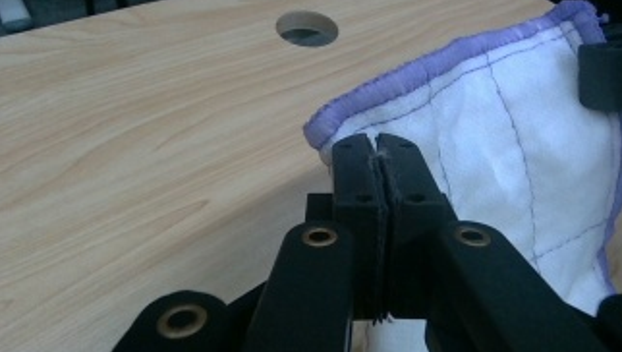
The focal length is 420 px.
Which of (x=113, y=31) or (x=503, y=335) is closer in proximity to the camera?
(x=503, y=335)

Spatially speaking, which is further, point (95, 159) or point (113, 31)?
point (113, 31)

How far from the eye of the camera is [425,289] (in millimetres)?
80

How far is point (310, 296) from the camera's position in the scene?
0.06 meters

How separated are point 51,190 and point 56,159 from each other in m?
0.02

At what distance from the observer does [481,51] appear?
13.3cm

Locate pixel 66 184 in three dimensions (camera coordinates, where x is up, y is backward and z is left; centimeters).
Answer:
(-0.4, -22.3, 12.6)

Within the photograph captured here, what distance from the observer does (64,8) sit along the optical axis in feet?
4.31

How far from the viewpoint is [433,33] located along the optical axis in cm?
34.0

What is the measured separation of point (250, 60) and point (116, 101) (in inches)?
3.60

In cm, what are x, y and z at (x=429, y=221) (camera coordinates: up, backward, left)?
(-0.8, -7.6, -2.2)

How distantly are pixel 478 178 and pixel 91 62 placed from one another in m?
0.26

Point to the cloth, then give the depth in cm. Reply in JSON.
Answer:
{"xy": [505, 146], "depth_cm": 13.1}

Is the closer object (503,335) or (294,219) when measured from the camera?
(503,335)

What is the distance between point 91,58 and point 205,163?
122 millimetres

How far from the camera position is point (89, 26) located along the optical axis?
0.30m

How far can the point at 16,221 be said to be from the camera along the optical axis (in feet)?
0.68

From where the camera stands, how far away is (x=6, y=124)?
24.4 centimetres
